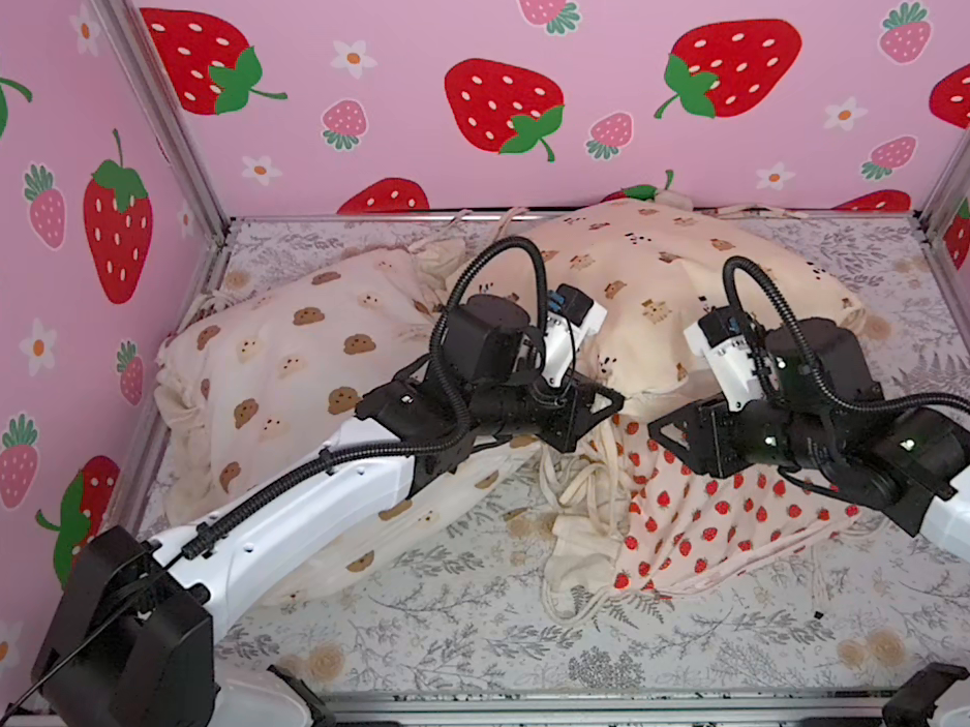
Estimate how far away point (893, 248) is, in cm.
121.4
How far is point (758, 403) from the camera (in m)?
0.676
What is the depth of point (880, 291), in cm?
115.1
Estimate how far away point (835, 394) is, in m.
0.575
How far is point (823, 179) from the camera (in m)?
1.240
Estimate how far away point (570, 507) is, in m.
0.920
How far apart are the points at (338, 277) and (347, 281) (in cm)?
1.4
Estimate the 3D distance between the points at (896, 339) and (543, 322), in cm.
65.5
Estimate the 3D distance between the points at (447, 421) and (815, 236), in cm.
85.0
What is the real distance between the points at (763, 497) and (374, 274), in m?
0.584
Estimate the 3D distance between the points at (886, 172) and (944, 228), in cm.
14.7
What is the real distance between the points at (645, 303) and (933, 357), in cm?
52.0
